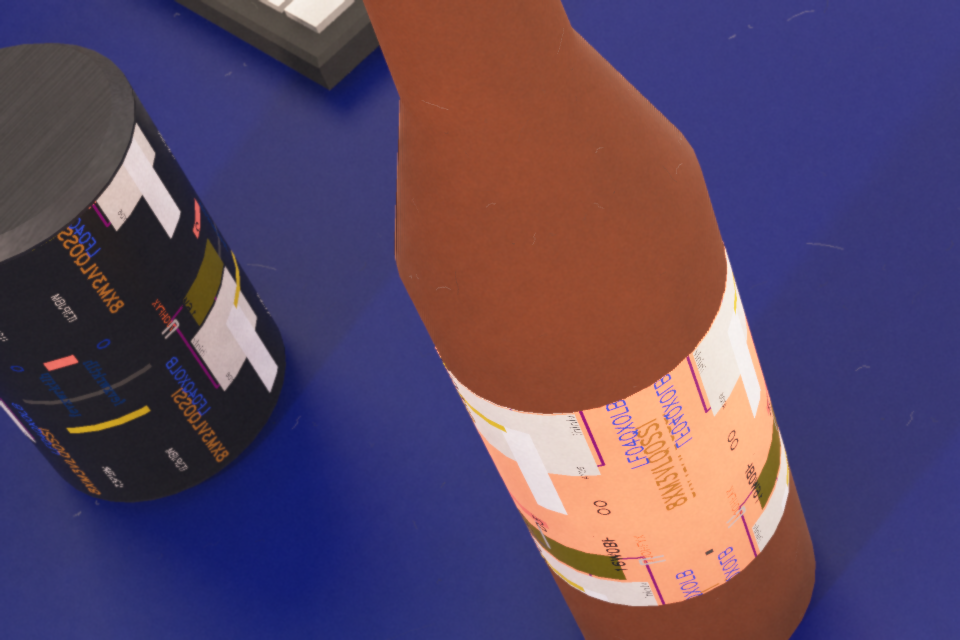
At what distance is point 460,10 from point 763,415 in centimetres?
13.5

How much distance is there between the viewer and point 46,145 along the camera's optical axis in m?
0.458

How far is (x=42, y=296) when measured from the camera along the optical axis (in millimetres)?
456

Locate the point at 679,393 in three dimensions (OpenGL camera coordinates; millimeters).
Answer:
(38, -14, -366)

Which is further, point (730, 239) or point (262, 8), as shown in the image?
point (262, 8)

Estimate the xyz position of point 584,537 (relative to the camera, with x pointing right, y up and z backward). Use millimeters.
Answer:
(22, -45, -399)

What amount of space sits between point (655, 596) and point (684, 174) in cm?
10.8

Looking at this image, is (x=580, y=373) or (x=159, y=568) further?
(x=159, y=568)

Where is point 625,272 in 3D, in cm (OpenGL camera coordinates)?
(2.6, 0.8, -33.9)

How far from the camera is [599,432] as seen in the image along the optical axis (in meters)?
0.366

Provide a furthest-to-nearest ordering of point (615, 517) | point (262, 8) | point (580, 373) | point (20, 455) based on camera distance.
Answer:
point (262, 8), point (20, 455), point (615, 517), point (580, 373)

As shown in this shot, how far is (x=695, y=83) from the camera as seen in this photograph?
22.21 inches

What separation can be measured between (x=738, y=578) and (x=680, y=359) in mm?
78

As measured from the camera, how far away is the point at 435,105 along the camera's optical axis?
319mm

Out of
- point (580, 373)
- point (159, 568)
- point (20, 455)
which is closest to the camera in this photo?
point (580, 373)

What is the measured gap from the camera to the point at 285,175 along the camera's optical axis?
59.0 centimetres

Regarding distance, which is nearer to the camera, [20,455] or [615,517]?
[615,517]

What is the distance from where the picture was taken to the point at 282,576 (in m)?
0.500

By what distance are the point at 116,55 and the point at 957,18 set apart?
27.7cm

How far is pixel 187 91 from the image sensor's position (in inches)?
24.67

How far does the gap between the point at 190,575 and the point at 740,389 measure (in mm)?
187

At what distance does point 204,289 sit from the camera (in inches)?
19.35
